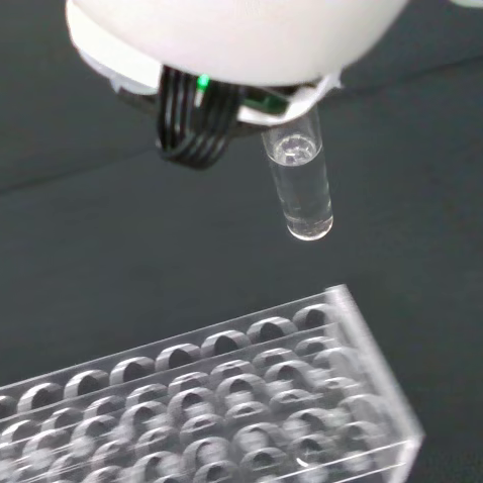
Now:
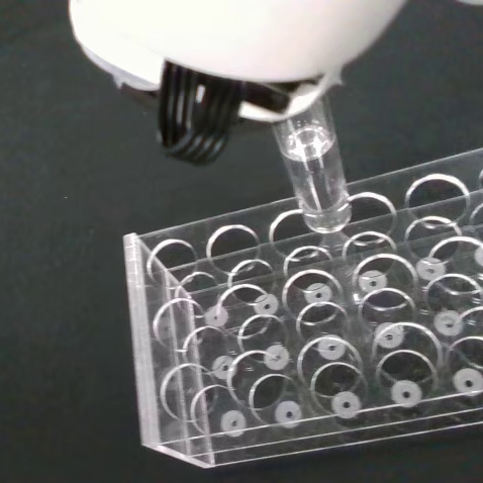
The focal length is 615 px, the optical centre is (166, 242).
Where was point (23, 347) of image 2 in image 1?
out of view
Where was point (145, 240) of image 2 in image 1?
out of view
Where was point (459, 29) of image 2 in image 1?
[157, 251]
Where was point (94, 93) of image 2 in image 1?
out of view
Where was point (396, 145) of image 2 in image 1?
[108, 336]
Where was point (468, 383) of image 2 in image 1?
out of view
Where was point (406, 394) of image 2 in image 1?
out of view
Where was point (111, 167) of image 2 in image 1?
out of view
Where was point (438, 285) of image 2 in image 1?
[122, 447]
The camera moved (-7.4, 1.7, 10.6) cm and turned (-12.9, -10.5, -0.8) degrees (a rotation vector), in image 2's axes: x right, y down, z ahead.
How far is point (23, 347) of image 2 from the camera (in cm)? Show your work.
In image 1: out of view, so can't triangulate
Depth ≈ 32.2 cm
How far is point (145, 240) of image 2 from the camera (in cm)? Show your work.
In image 1: out of view, so can't triangulate
Depth ≈ 24.3 cm
